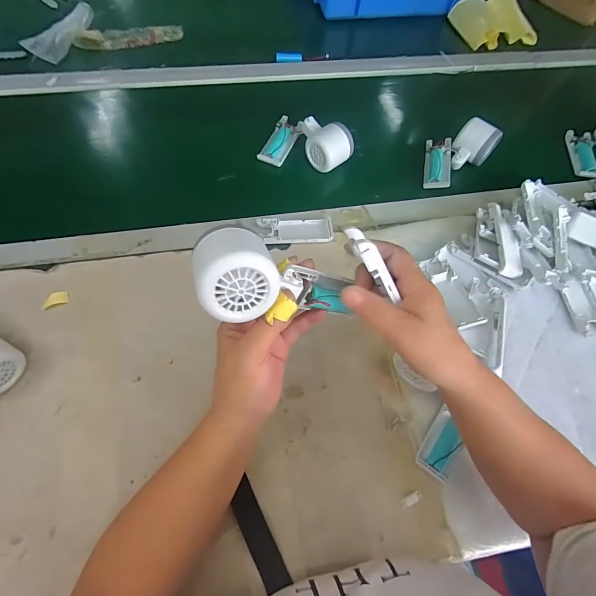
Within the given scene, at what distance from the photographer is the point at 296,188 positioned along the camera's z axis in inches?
22.39

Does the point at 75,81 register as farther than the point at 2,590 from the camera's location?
Yes

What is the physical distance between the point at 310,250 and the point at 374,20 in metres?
0.625

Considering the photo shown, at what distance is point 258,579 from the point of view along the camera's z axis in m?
0.334

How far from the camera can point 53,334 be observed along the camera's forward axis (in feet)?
1.392

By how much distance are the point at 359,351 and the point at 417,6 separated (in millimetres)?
749

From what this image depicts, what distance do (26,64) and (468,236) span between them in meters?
0.796

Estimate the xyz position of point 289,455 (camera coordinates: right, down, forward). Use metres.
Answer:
(-0.009, 0.171, 0.381)

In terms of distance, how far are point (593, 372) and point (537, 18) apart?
0.888 metres

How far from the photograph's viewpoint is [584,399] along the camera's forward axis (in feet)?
1.385

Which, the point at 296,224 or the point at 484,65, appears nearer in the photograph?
the point at 296,224

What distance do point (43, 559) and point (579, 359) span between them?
0.631 meters

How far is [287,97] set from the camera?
678 mm

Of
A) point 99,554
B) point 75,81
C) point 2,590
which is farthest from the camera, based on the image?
point 75,81

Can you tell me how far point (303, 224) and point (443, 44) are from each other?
0.599 metres

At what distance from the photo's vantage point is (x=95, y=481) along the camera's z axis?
36.1cm

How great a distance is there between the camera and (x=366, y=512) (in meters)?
0.367

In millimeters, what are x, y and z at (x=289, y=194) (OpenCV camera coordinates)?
(-14, -170, 573)

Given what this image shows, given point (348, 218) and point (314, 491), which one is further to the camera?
point (348, 218)

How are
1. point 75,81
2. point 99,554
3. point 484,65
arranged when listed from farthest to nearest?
point 484,65
point 75,81
point 99,554

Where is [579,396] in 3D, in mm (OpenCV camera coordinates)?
(340, 119, 422)

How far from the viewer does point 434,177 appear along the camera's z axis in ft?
1.775

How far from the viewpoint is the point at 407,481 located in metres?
0.377
